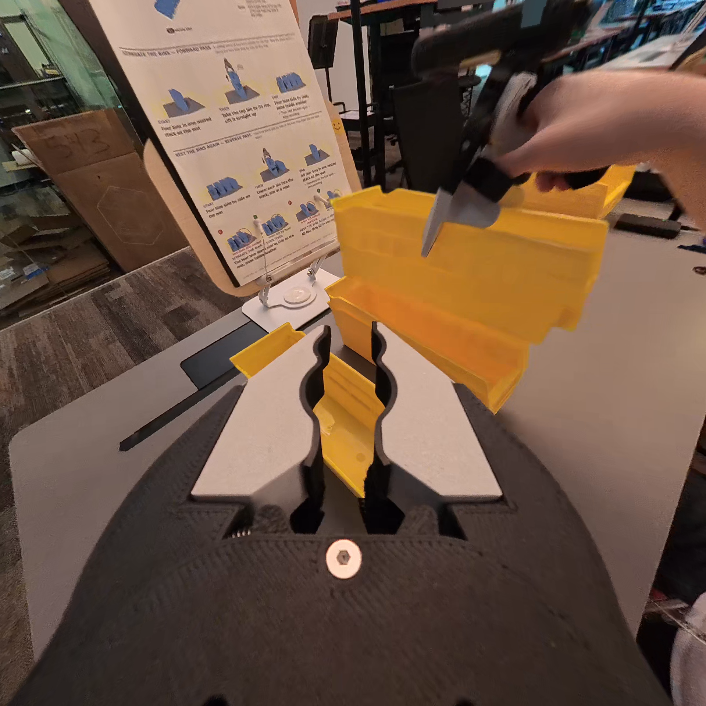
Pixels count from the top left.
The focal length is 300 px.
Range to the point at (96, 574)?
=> 0.052 m
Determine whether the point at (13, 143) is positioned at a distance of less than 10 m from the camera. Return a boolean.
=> True
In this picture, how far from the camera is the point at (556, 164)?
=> 0.223 m
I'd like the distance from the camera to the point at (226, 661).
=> 0.040 m
